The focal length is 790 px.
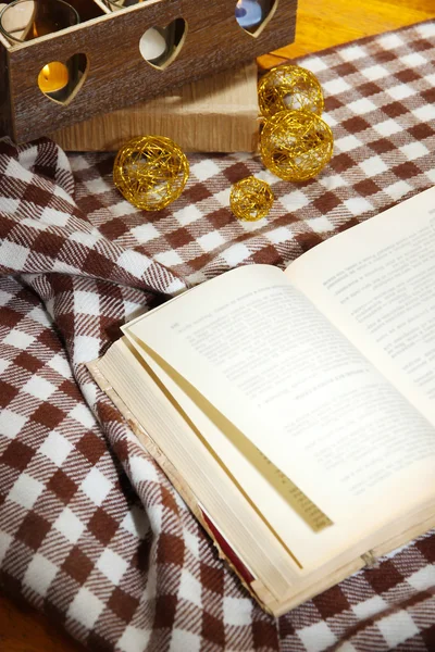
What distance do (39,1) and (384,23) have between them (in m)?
0.50

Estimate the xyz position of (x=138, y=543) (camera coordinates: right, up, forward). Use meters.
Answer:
(-0.06, -0.17, 0.60)

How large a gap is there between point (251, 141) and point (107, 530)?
0.44 m

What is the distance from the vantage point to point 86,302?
0.70 metres

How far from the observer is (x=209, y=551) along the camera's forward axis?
0.59 m

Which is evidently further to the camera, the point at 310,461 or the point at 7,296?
the point at 7,296

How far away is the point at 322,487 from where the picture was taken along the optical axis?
1.87 feet

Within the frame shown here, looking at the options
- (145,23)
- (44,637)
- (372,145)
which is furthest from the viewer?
(372,145)

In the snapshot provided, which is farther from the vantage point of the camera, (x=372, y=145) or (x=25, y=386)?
(x=372, y=145)

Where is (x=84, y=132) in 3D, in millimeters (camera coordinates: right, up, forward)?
(-138, 201, 812)

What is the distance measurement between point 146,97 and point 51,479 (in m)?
0.40

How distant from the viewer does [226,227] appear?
2.62 ft

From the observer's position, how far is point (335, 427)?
0.60 meters

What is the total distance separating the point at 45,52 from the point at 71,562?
0.43m

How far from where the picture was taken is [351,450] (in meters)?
0.58

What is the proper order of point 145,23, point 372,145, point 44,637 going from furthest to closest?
1. point 372,145
2. point 145,23
3. point 44,637

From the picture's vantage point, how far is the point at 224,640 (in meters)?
0.55

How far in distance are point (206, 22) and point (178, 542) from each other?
19.6 inches

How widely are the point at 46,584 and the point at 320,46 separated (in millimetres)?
737

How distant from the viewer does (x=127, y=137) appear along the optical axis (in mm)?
818

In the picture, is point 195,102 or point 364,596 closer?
point 364,596

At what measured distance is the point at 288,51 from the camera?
3.24 feet

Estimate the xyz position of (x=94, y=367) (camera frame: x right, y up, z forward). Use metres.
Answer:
(-0.11, -0.04, 0.67)
